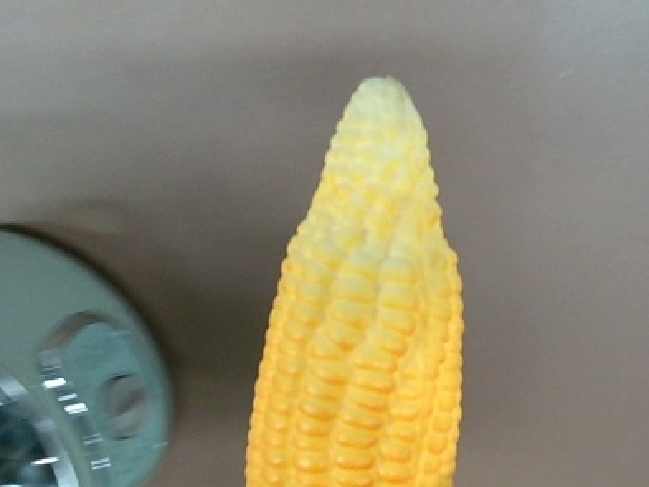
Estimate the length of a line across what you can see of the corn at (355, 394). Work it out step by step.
True size ≈ 4.4 cm
Edge pixels: (256, 384), (460, 406)
Size in the image = √((460 − 256)² + (406 − 384)²) = 205 px
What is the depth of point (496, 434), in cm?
46.8
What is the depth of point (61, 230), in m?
0.460
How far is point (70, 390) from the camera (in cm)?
37.9
